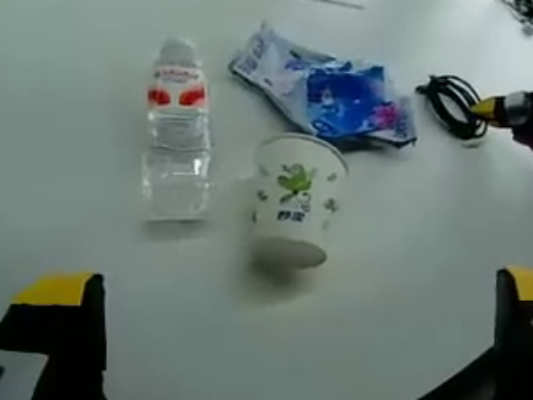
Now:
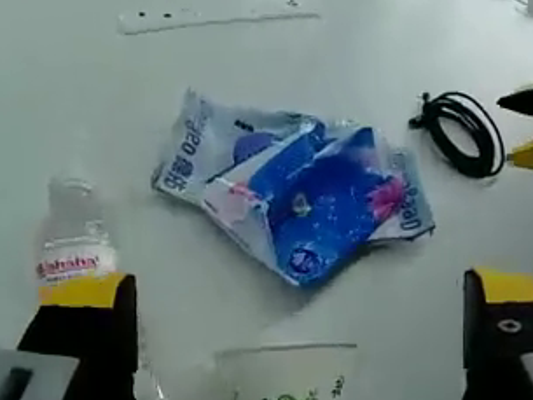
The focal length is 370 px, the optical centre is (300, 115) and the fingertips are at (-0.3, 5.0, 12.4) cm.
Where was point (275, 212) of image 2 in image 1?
[311, 92]
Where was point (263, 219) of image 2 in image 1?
[302, 92]
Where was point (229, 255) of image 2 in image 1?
[274, 120]
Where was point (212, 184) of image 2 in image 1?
[271, 74]
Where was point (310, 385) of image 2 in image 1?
[314, 164]
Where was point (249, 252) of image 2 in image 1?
[289, 116]
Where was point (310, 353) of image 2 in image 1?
[318, 147]
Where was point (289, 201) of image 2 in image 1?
[320, 92]
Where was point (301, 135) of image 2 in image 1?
[335, 66]
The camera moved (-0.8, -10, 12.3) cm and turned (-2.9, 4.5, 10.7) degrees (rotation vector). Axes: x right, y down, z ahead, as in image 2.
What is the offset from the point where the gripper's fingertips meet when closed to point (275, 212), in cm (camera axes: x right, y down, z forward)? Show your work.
Match in image 1: (311, 92)
Lens distortion: small
Without the rotation = (311, 92) rotated by (2.9, -4.5, -10.7) degrees = (276, 74)
Shift in y = 74 - 212 = -138 px
Pixels from centre = 74 - 115 = -41 px
Depth = (focal length · move down - pixels from centre · move ahead) / shift = (370 · (-10) - (-41) · 12.3) / (-138) = (-3700 - (-504.3)) / (-138) = -3195.7 / (-138) = 23.2 cm
Right of the camera ≈ -1.6 cm
Down from the camera ≈ 6.3 cm
From the fingertips = (right, down, depth) - fingertips = (-1.6, 6.3, 23.2) - (-0.3, 5.0, 12.4) = (-1.3, 1.3, 10.8) cm
Would closing now pinch that exact spot? no
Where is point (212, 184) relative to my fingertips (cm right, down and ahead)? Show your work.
Match in image 1: (271, 74)
Lens distortion: small
Without the rotation = (271, 74) rotated by (2.9, -4.5, -10.7) degrees = (232, 63)
Shift in y = 63 - 184 = -121 px
Pixels from centre = 63 - 115 = -52 px
Depth = (focal length · move down - pixels from centre · move ahead) / shift = (370 · (-10) - (-52) · 12.3) / (-121) = (-3700 - (-639.6)) / (-121) = -3060.4 / (-121) = 25.3 cm
Right of the camera ≈ -6.3 cm
Down from the camera ≈ 4.9 cm
From the fingertips = (right, down, depth) - fingertips = (-6.3, 4.9, 25.3) - (-0.3, 5.0, 12.4) = (-6.0, -0.1, 12.9) cm
Would closing now pinch that exact spot? no
